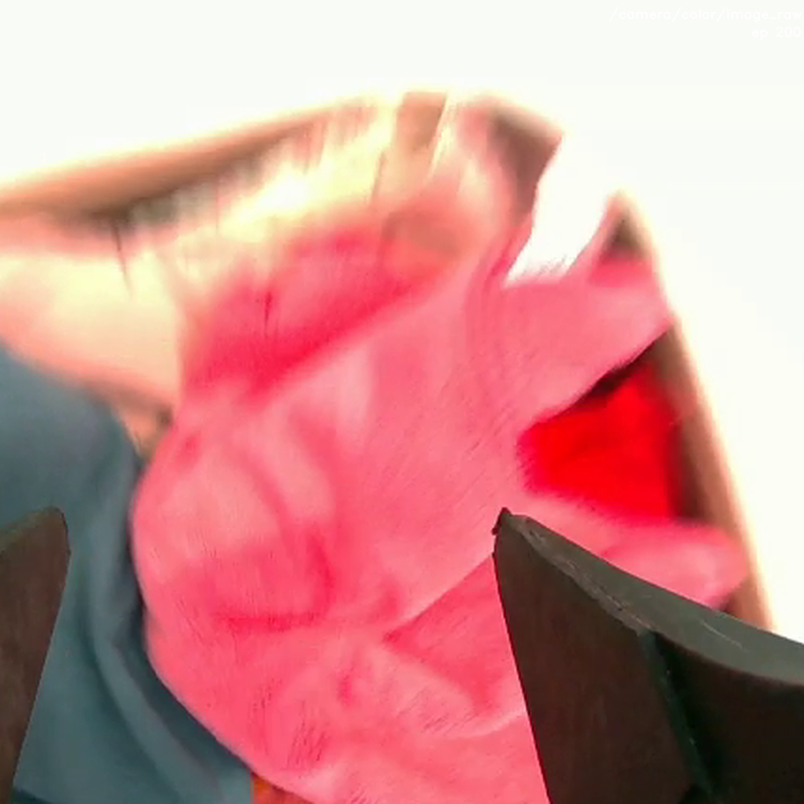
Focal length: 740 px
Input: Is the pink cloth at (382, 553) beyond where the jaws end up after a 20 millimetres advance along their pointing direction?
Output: yes
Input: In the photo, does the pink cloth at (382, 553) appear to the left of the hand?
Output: no
